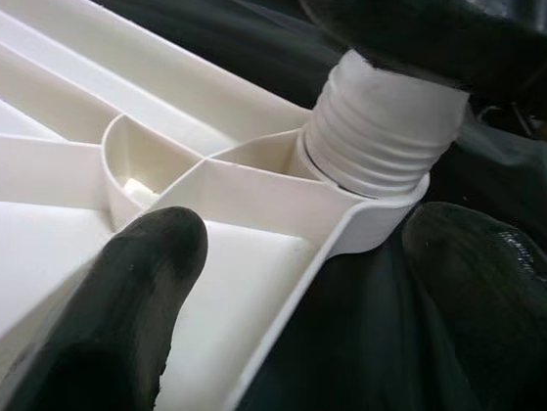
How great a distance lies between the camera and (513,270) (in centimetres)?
6.7

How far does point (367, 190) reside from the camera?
15.6cm

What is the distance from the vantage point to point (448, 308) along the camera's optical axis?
0.262ft

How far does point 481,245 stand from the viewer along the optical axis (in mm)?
74

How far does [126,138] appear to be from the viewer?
0.174 m

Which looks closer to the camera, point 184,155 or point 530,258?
point 530,258

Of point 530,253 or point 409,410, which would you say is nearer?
point 530,253

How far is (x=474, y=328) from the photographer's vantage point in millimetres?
72

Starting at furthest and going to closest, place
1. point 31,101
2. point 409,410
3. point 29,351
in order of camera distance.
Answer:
point 31,101 > point 409,410 > point 29,351

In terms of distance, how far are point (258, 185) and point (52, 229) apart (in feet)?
0.267

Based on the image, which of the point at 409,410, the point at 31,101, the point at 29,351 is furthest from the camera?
the point at 31,101

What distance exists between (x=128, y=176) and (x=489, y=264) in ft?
0.505

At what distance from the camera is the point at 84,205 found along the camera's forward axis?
161 mm

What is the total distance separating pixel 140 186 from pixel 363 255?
0.348 feet

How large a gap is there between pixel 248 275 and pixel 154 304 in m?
0.084

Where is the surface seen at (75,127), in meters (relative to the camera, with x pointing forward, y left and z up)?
(0.186, 0.093, 0.037)

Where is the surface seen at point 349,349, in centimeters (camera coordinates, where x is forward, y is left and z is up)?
(14.8, -2.8, -5.4)

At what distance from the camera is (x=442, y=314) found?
0.083 m

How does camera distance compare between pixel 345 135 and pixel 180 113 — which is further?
pixel 180 113

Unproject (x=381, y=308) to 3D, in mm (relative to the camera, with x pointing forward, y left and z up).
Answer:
(163, -44, -42)

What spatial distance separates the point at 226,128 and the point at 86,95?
0.073 metres

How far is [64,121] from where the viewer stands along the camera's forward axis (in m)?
0.186

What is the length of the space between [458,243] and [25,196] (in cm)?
15.7
